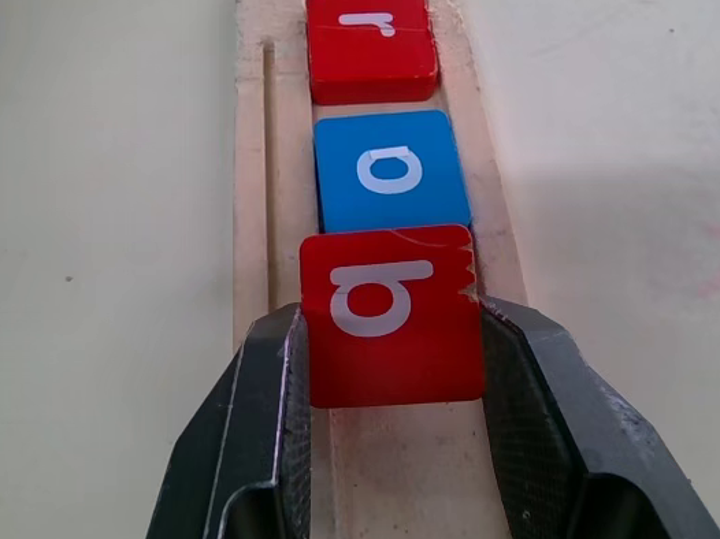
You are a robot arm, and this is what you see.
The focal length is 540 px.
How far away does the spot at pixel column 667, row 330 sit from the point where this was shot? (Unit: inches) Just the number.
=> 4.5
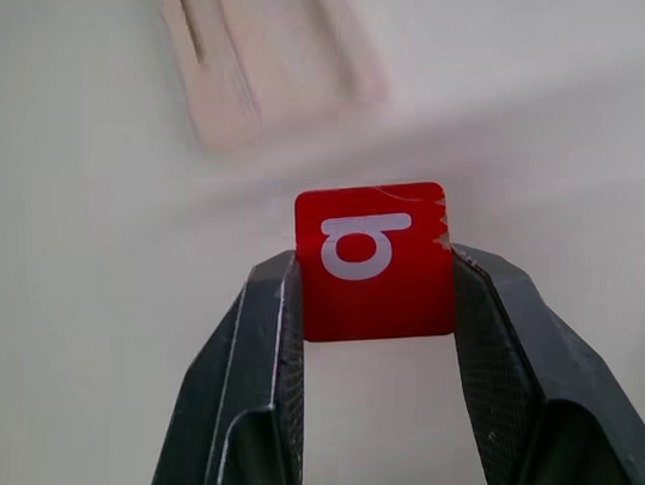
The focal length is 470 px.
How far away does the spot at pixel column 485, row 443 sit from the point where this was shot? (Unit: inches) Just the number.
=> 2.9
